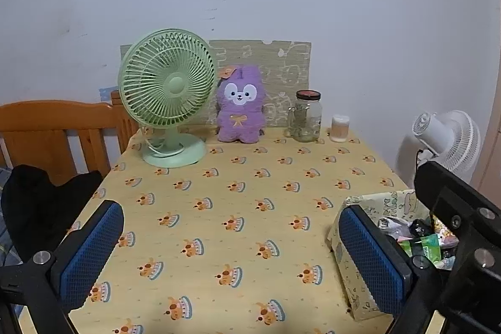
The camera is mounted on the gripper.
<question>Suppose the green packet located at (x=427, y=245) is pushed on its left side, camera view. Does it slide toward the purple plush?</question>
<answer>No.</answer>
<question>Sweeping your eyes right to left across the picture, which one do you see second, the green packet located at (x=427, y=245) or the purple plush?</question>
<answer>The purple plush.</answer>
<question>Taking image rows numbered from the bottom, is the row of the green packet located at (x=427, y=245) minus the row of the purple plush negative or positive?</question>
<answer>Negative.</answer>
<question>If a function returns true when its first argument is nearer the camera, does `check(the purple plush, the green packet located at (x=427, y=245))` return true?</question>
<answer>No.</answer>
